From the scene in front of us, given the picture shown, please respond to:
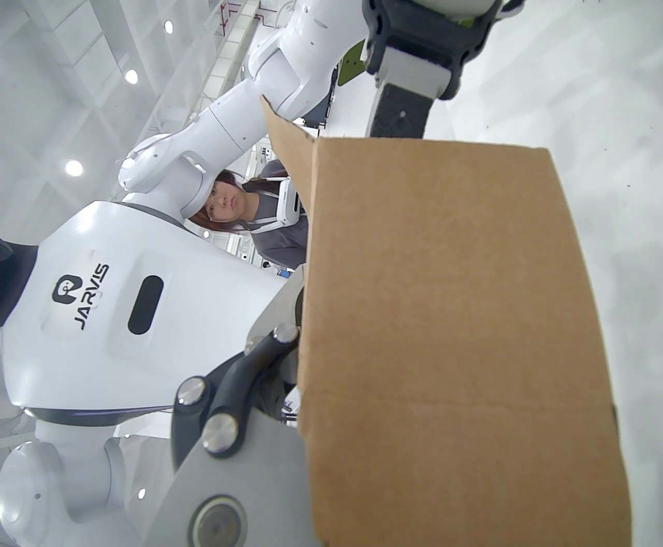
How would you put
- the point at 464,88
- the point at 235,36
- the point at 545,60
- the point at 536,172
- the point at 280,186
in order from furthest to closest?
the point at 235,36, the point at 280,186, the point at 464,88, the point at 545,60, the point at 536,172

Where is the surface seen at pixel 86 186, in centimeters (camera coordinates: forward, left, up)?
(380.6, 378.6, 128.2)

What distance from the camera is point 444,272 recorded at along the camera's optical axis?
62 mm

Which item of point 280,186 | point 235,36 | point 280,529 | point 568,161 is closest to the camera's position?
point 280,529

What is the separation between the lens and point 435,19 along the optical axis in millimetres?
81

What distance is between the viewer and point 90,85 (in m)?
3.436

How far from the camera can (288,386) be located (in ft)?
0.244

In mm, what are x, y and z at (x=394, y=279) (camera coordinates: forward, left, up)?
(62, -18, -4)

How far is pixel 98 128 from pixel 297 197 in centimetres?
500.9

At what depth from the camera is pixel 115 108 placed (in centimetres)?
389.0

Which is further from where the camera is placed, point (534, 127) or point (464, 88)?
point (464, 88)

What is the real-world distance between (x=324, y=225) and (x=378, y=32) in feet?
0.258

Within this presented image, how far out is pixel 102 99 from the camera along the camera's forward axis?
3.637m

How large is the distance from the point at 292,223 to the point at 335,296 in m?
0.808

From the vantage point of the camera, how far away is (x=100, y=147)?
3.863 meters

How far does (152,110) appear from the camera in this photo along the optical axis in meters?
4.505

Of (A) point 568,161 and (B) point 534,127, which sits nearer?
(A) point 568,161

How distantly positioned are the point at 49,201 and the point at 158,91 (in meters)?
2.797

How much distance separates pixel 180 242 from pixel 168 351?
146 millimetres

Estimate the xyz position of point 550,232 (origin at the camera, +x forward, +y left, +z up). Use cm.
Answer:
(6.3, -6.4, 0.9)

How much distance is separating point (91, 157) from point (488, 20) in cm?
555.6

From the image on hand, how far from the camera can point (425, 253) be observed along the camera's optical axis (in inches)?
2.52

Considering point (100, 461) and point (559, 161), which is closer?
point (559, 161)
